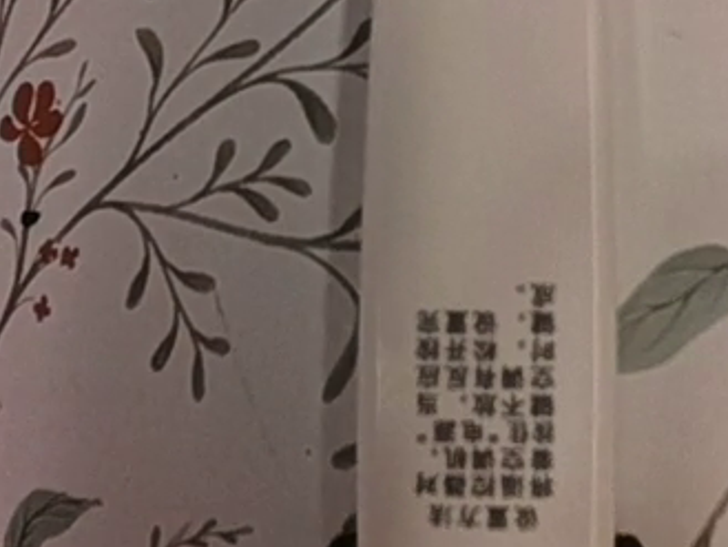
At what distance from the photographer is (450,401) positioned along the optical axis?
8.0 centimetres

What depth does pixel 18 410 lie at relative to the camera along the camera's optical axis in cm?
12.4

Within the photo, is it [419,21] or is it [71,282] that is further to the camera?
[71,282]

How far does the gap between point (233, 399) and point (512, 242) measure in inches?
2.12

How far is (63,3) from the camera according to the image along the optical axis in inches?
5.11

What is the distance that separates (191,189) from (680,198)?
75 mm

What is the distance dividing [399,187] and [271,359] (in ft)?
0.133

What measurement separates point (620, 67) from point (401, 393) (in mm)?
58

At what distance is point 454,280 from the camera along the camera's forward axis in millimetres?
82

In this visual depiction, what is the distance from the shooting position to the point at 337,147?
0.370ft

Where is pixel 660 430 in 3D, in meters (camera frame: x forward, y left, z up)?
(0.097, -0.040, -0.023)

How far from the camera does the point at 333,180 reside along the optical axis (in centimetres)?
11.2

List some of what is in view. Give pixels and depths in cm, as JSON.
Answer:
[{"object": "remote control", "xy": [487, 107], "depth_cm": 8.3}]

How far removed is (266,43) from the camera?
0.386 ft

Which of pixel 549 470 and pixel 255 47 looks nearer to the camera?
pixel 549 470

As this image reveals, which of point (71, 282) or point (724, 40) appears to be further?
point (71, 282)

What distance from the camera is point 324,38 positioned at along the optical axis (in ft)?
0.377

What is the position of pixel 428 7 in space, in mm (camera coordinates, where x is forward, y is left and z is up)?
(86, -7, 32)
